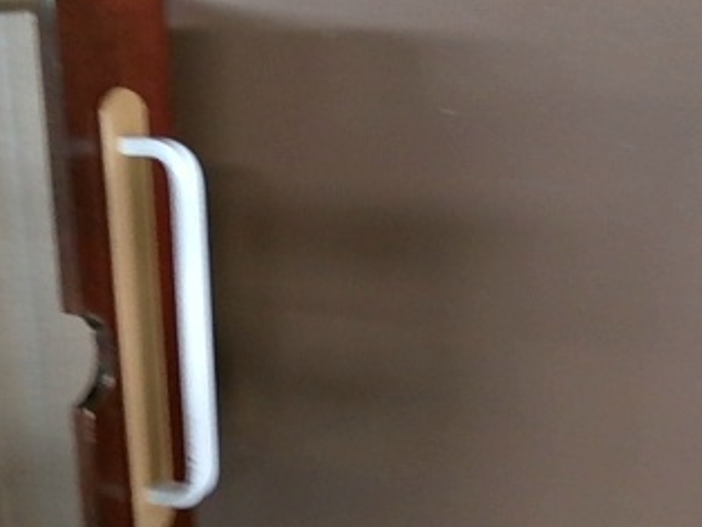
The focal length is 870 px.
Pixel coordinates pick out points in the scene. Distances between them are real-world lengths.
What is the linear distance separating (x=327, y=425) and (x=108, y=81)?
0.849 ft

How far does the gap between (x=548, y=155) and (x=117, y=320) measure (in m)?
0.23

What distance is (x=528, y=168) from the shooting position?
0.46 metres

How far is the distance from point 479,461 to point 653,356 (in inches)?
4.71

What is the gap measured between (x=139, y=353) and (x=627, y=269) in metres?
0.25

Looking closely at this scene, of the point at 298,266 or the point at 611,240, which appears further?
the point at 298,266

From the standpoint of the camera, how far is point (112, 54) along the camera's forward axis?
0.37 metres

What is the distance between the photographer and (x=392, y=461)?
526 millimetres

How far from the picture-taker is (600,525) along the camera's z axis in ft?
1.58

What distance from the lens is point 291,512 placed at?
563 mm

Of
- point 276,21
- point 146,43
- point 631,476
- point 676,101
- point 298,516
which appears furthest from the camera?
point 298,516

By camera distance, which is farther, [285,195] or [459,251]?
[285,195]

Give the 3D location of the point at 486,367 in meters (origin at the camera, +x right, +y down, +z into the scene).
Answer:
(0.077, 0.060, 0.492)

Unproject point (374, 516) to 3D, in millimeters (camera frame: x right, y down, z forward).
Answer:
(15, 161, 539)

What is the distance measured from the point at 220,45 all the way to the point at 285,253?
126mm

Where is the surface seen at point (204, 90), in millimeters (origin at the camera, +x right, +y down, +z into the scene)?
(-87, -102, 528)

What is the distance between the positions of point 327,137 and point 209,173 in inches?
3.25

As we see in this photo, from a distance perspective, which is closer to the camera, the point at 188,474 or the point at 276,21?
the point at 188,474

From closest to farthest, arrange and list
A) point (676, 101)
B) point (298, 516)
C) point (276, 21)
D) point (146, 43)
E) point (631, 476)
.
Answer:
point (146, 43) → point (676, 101) → point (631, 476) → point (276, 21) → point (298, 516)

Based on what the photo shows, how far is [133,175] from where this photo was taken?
384 mm

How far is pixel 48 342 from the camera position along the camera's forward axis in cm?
43.6

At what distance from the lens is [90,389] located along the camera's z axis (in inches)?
14.98

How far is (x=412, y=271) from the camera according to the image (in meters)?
0.50
